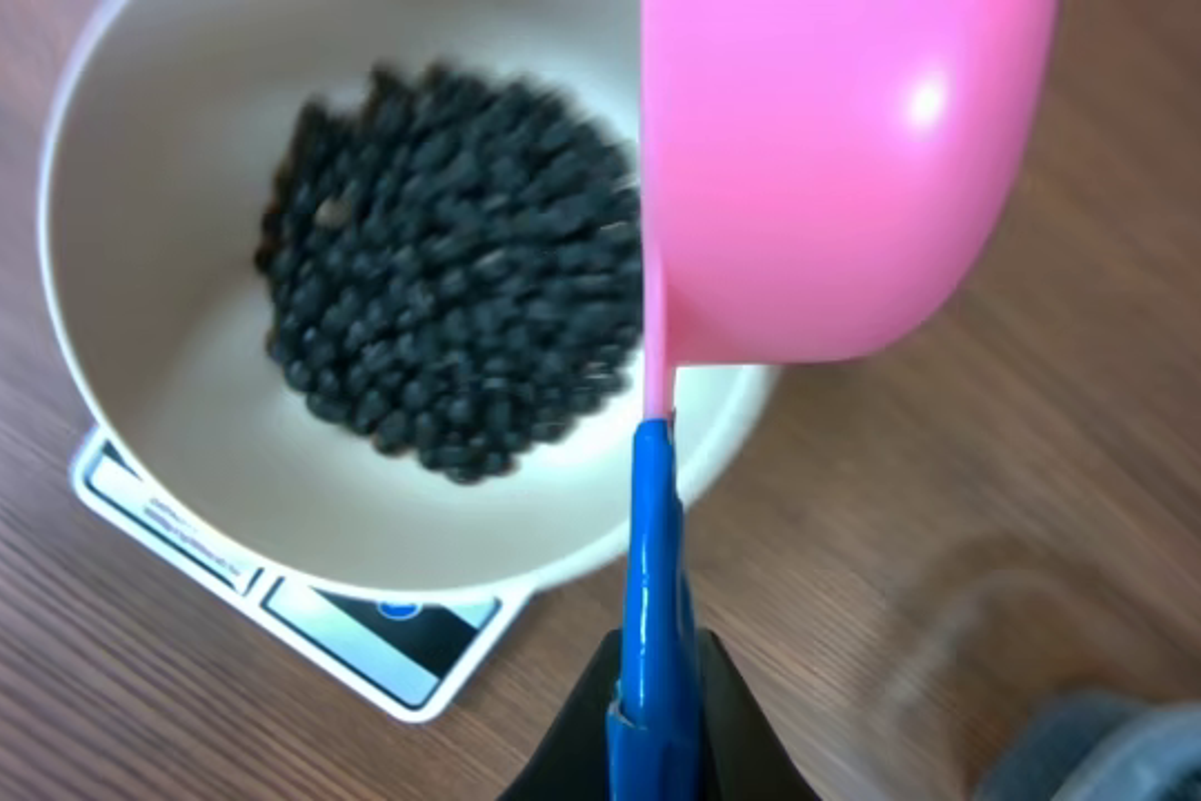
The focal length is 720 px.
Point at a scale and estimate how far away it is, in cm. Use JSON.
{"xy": [401, 648], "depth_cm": 25.3}
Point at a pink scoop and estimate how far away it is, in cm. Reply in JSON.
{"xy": [837, 112], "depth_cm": 8.2}
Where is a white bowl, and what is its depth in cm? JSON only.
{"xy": [194, 76], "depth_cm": 17.8}
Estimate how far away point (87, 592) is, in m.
0.264
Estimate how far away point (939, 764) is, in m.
0.288
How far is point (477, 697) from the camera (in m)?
0.275
